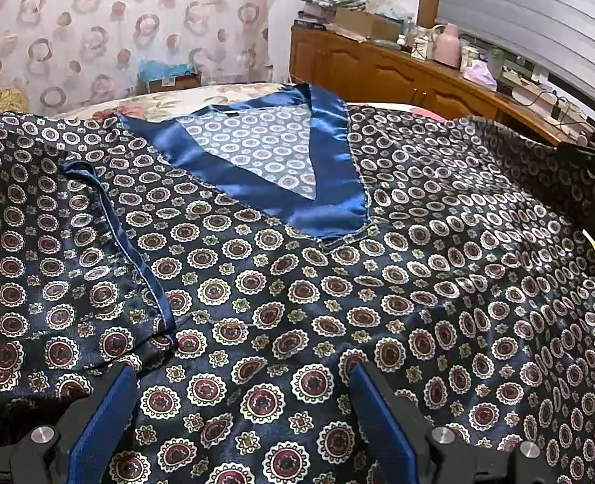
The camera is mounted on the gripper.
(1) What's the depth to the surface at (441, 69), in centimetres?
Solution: Somewhere near 125.8 centimetres.
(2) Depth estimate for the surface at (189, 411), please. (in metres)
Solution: It's roughly 0.106 metres from the lens.
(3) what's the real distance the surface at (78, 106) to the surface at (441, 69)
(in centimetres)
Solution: ~189.3 centimetres
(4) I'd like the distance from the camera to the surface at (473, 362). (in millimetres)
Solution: Looks like 143 millimetres.
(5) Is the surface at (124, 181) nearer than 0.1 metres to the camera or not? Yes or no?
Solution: No.
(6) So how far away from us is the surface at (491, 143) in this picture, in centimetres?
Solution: The camera is 34.8 centimetres from the surface at (491, 143).
